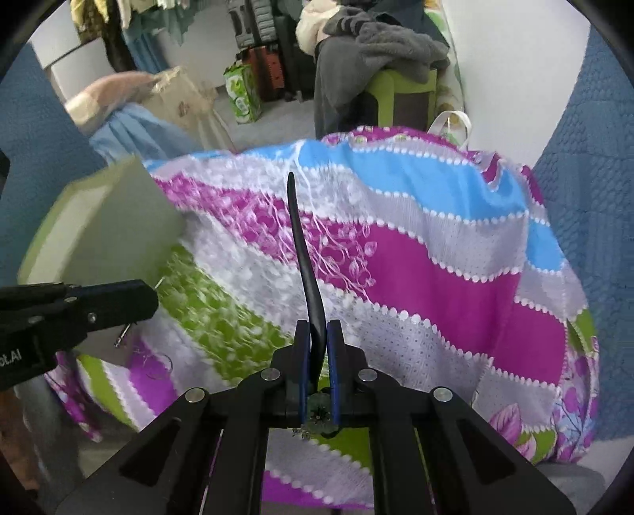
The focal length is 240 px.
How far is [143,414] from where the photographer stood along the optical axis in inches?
5.76

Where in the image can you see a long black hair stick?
(301, 254)

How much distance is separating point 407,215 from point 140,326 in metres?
0.274

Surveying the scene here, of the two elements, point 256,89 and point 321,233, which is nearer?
point 321,233

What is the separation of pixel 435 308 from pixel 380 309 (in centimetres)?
4.1

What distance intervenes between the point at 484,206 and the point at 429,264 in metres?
0.082

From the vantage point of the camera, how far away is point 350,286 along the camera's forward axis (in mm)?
194

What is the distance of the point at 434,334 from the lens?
150 mm

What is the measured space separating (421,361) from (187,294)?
20.1cm

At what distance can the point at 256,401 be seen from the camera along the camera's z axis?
6.5cm

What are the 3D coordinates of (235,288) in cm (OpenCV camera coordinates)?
(-6.7, 2.0, 19.8)

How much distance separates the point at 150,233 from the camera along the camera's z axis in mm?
197

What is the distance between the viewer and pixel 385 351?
0.158 meters

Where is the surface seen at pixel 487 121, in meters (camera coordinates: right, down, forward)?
(0.433, -0.359, 0.415)

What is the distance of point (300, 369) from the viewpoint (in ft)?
0.268

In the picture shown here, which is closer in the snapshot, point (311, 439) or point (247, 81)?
point (311, 439)

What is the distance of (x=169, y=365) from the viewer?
6.60 inches

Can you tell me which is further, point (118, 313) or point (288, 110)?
point (288, 110)
